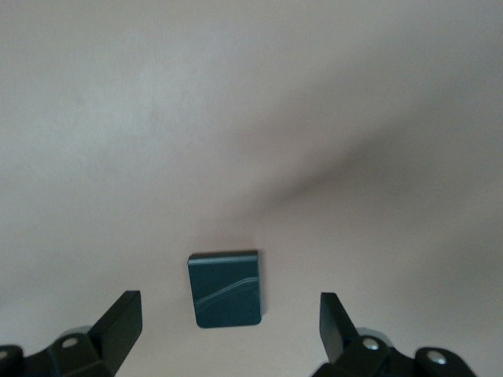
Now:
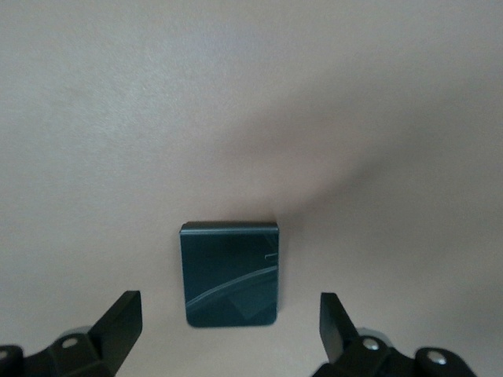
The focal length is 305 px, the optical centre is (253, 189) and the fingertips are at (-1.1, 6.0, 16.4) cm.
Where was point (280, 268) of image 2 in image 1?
[262, 280]
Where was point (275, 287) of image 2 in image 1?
[258, 294]
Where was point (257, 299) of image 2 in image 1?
[245, 304]
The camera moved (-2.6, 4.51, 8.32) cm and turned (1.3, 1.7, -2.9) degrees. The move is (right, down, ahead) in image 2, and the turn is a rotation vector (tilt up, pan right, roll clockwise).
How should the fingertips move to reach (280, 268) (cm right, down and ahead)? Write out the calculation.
Match in image 1: (262, 280)
Lens distortion: small
Corrected for the turn = (262, 280) rotated by (-1.3, -1.7, 2.9) degrees = (248, 288)
Shift in x = 248 - 280 = -32 px
Pixels from centre = 248 - 253 = -5 px
Depth = (focal length * move right - pixels from centre * move ahead) / shift = (305 * (-2.6) - (-5) * 8.32) / (-32) = (-793 - (-41.6)) / (-32) = -751.4 / (-32) = 23.5 cm
Right of the camera = (x - centre x) * depth / focal length = (280 - 253) * 23.5 / 305 = 2.1 cm
Down from the camera = (y - centre y) * depth / focal length = (268 - 189) * 23.5 / 305 = 6.1 cm
Offset = (right, down, depth) - fingertips = (2.1, 6.1, 23.5) - (-1.1, 6.0, 16.4) = (3.2, 0.1, 7.1) cm
Would closing now pinch that exact spot? no
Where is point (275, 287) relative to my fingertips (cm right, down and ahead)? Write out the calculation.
Match in image 1: (258, 294)
Lens distortion: small
Corrected for the turn = (258, 294) rotated by (-1.3, -1.7, 2.9) degrees = (243, 302)
Shift in x = 243 - 275 = -32 px
Pixels from centre = 243 - 253 = -10 px
Depth = (focal length * move right - pixels from centre * move ahead) / shift = (305 * (-2.6) - (-10) * 8.32) / (-32) = (-793 - (-83.2)) / (-32) = -709.8 / (-32) = 22.2 cm
Right of the camera = (x - centre x) * depth / focal length = (275 - 253) * 22.2 / 305 = 1.6 cm
Down from the camera = (y - centre y) * depth / focal length = (287 - 189) * 22.2 / 305 = 7.1 cm
Offset = (right, down, depth) - fingertips = (1.6, 7.1, 22.2) - (-1.1, 6.0, 16.4) = (2.7, 1.1, 5.8) cm
Would closing now pinch that exact spot? no
